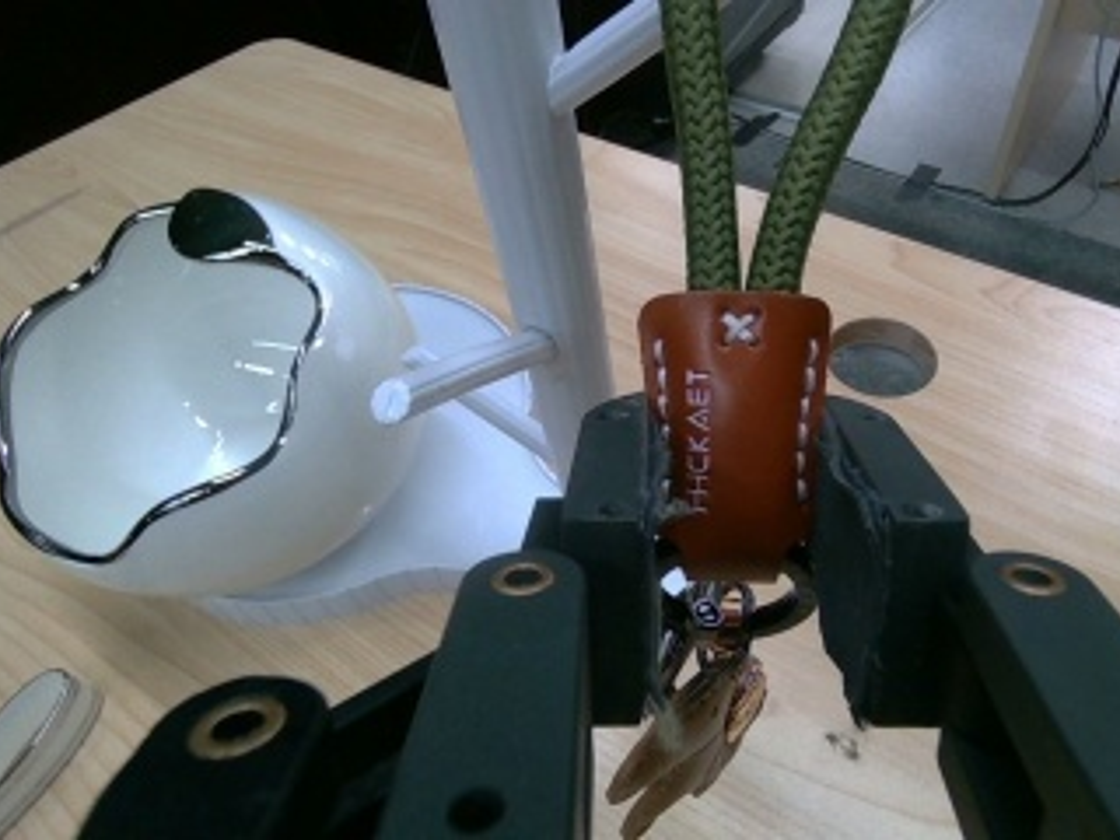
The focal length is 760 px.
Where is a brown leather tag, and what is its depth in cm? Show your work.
Pixel: (736, 344)
Endpoints: (735, 292), (735, 579)
Size in pixels = 579 - 292 = 287 px
Real size ≈ 3.4 cm
Depth = focal length · real size / size in pixels = 760 · 3.4 / 287 = 9.0 cm
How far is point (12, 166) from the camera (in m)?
0.49
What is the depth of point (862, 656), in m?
0.08
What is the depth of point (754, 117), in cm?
176.0
